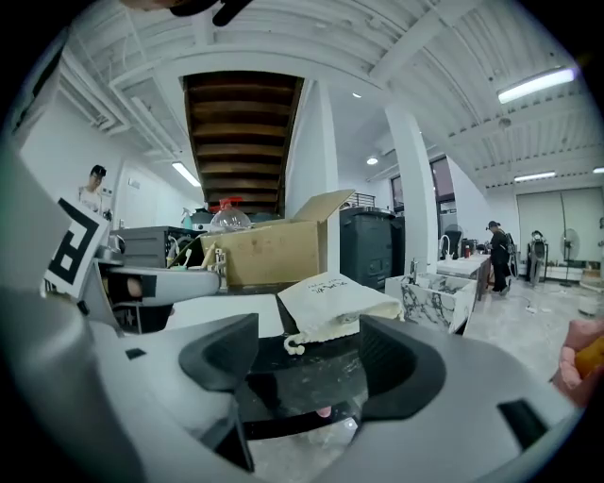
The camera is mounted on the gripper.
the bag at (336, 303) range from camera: 271 mm
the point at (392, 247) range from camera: 1223 mm
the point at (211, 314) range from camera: 323 mm
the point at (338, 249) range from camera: 968 mm
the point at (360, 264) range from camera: 1081 mm
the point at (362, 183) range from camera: 5461 mm
